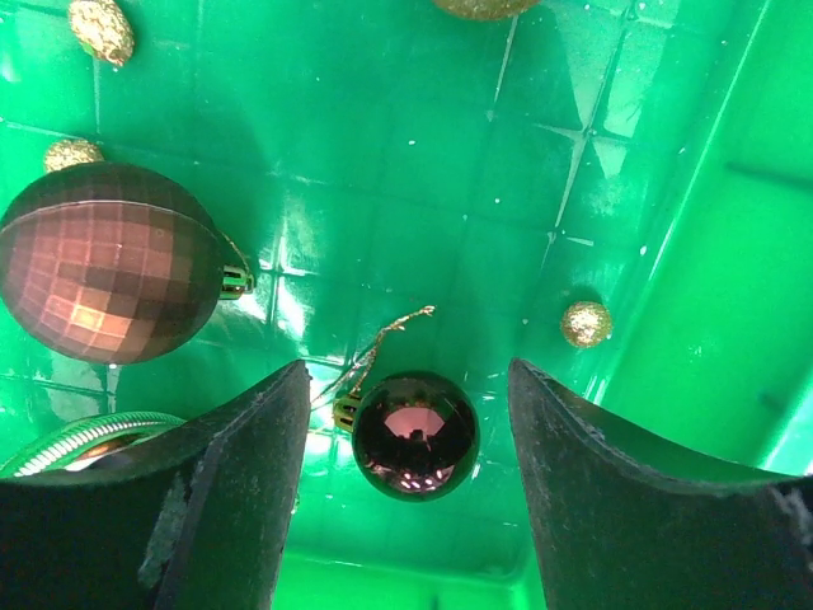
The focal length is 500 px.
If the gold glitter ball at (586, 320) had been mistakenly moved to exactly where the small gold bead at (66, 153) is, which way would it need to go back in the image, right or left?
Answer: Right
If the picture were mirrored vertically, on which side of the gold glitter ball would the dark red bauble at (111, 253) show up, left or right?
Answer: Left
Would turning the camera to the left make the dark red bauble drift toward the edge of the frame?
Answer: No
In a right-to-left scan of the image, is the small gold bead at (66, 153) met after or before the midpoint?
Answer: After
